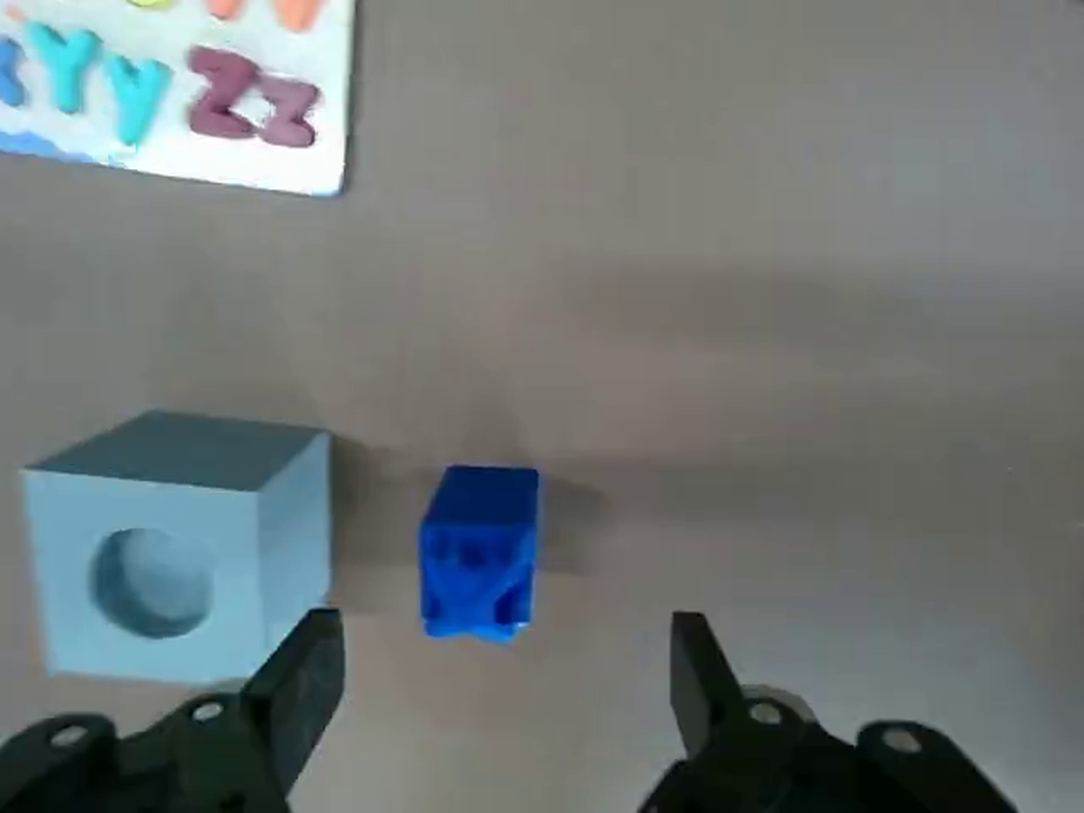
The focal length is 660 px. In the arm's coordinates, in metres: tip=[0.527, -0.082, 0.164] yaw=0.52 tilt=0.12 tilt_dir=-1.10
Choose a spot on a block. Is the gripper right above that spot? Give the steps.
Block: pixel (178, 529)
Spot straight below the gripper: (535, 434)
Error right in the image ≈ -0.136 m
Error up in the image ≈ -0.016 m
Image right, in the arm's axes = (cos(yaw), sin(yaw)) = (cos(0.52), sin(0.52)) = (0.868, 0.497)
Image up, in the arm's axes = (-sin(yaw), cos(yaw)) = (-0.497, 0.868)
Move = error right · image right + error up · image up = -0.136 · (0.868, 0.497) + (-0.016) · (-0.497, 0.868) = (-0.110, -0.081) m
Goal = tip + move = (0.527, -0.082) + (-0.110, -0.081) = (0.417, -0.163) m
Distance to move = √((-0.110)² + (-0.081)²) = 0.137 m
Lined up (within 0.02 m)? 0.137 ≥ 0.02, so no
